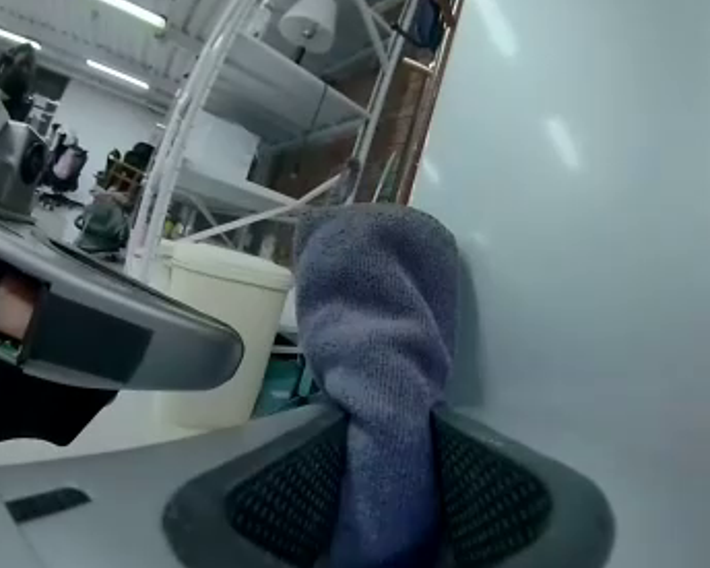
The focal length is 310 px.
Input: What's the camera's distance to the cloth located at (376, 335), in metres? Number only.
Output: 0.104
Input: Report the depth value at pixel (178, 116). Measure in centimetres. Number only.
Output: 121.7
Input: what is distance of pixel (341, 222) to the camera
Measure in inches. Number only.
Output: 4.4
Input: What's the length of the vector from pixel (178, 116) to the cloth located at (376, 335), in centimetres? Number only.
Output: 157.1
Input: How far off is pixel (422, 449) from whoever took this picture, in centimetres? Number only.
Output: 9.5
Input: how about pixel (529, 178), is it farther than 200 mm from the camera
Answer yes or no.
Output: no
